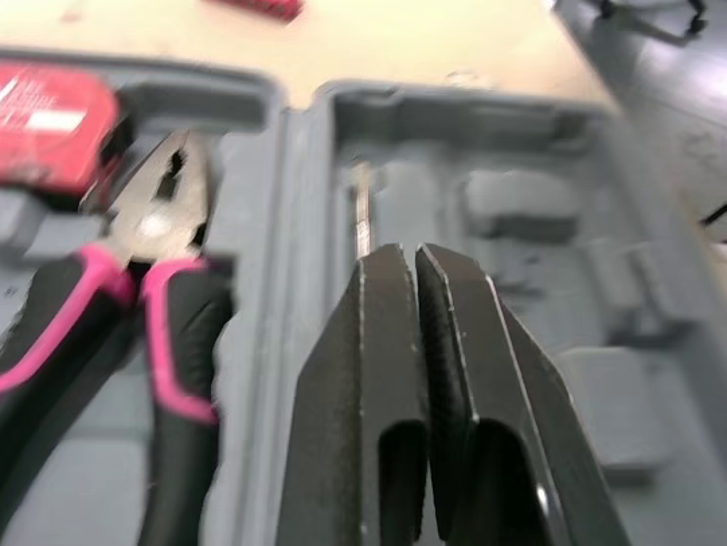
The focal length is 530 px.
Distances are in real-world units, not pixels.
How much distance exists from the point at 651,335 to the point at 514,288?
0.039m

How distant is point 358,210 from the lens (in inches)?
6.22

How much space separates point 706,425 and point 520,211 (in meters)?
0.076

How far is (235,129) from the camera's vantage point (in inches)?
7.45

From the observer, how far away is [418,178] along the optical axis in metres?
0.163

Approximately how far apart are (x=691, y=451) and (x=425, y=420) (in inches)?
4.26

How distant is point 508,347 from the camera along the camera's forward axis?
0.212 ft

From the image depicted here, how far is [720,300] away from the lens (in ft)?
0.462

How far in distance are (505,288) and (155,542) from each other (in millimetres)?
108

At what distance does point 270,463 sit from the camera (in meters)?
0.102

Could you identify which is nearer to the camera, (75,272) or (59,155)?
(75,272)

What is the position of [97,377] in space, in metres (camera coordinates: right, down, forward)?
(-0.063, 0.025, 0.125)

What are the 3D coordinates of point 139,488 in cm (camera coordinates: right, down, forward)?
(-4.6, 4.5, 10.9)

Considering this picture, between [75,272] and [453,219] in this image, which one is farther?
[453,219]

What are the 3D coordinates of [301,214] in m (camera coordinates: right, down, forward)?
(-0.017, -0.016, 0.145)

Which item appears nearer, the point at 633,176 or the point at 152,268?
the point at 152,268

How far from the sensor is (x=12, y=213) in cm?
13.9

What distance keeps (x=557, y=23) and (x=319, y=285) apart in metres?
0.260

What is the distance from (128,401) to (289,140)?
8.8 cm

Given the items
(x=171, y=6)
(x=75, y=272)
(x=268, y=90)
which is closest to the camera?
(x=75, y=272)

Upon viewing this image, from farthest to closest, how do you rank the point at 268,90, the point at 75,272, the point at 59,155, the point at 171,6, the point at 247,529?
the point at 171,6 → the point at 268,90 → the point at 59,155 → the point at 75,272 → the point at 247,529

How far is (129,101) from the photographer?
179 millimetres

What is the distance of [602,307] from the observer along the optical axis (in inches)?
5.75
